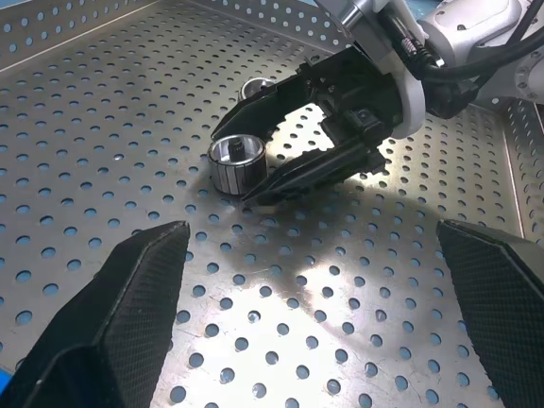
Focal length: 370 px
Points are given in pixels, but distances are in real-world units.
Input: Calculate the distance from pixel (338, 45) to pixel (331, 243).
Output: Straight line: 273 millimeters.
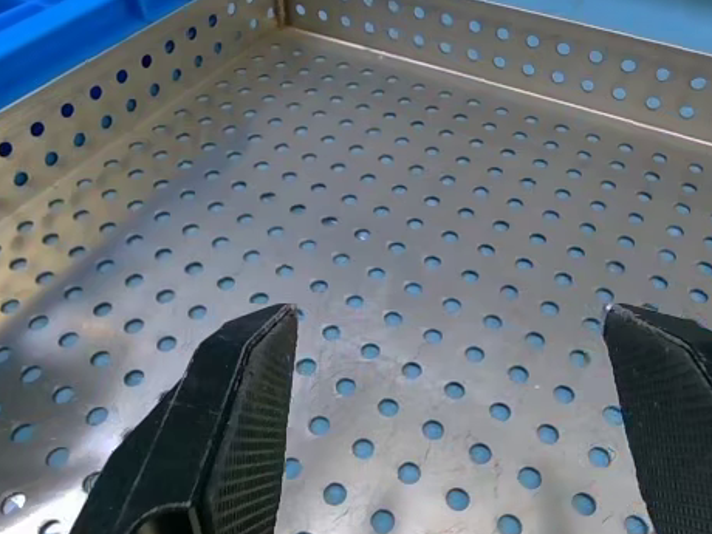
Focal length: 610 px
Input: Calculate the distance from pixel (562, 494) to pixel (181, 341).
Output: Straight line: 130 millimeters.
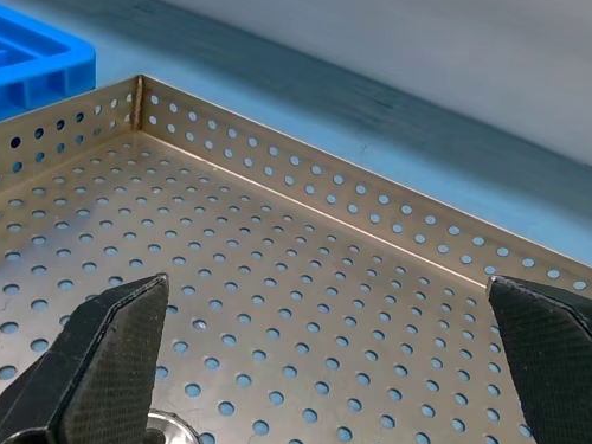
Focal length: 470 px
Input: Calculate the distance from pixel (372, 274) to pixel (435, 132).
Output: Straight line: 246 millimeters.
